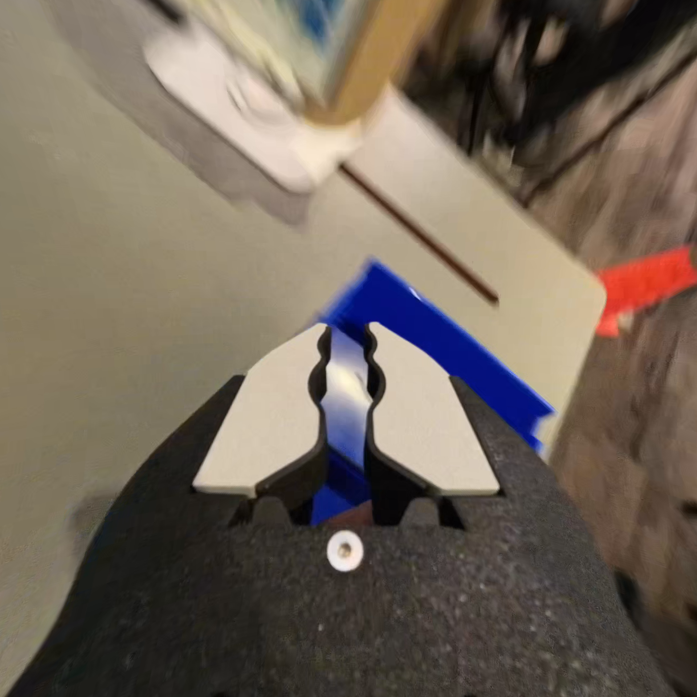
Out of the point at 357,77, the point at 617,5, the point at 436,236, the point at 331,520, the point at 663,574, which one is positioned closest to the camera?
the point at 357,77

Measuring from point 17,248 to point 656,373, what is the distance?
2.28 metres

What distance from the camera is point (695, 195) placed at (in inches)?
78.81

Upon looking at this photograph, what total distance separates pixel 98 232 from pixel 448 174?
0.45 metres

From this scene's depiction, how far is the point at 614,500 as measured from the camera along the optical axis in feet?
4.09

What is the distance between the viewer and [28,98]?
0.30 m

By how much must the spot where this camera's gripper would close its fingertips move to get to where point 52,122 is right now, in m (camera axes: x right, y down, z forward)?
(-0.307, -0.225, 0.160)

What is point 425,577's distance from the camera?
0.151 ft

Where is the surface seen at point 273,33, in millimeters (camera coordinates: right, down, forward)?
(-58, -240, 223)

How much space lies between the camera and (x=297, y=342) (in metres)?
0.11

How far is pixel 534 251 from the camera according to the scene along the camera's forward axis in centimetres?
45.0

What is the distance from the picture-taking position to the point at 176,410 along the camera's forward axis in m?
0.28

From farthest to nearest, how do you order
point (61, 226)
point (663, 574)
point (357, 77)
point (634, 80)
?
1. point (634, 80)
2. point (663, 574)
3. point (61, 226)
4. point (357, 77)

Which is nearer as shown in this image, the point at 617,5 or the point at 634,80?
the point at 617,5

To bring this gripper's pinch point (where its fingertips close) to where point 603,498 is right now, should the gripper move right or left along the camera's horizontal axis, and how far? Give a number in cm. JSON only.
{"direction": "right", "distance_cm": 108.1}

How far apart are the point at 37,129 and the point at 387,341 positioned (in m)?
0.44

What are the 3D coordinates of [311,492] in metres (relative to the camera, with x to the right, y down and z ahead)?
(-0.010, 0.037, 0.075)

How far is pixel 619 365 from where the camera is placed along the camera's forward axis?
1458mm

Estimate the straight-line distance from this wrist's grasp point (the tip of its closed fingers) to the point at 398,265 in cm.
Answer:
26.3

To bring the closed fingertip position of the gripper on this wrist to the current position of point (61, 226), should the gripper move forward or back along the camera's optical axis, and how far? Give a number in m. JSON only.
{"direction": "forward", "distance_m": 0.142}

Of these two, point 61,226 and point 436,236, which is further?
point 436,236

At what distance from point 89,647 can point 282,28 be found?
334mm

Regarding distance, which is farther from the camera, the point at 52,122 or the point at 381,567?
the point at 52,122

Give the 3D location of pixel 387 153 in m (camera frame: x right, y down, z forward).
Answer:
(0.055, -0.277, 0.415)

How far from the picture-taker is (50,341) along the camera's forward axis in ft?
0.86

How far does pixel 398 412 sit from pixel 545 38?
8.511 feet

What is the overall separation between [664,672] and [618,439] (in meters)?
0.82
